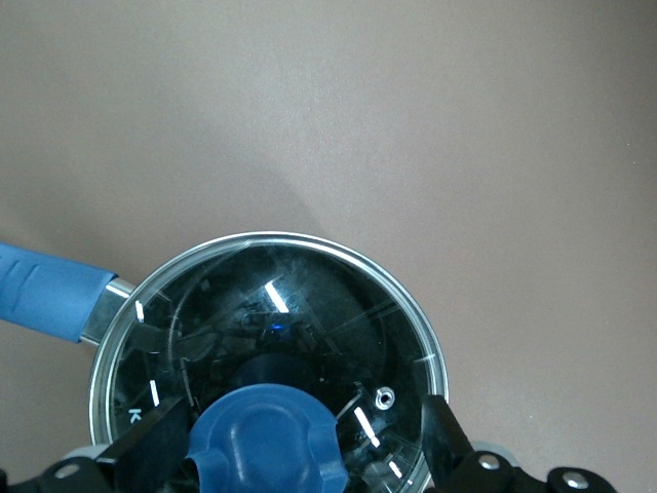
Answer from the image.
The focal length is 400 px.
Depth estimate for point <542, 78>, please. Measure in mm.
277
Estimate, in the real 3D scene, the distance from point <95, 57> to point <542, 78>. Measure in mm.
301
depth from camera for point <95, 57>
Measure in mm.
254
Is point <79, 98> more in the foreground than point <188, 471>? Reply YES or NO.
NO
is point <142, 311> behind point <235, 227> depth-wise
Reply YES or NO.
NO
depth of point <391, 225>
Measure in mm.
276
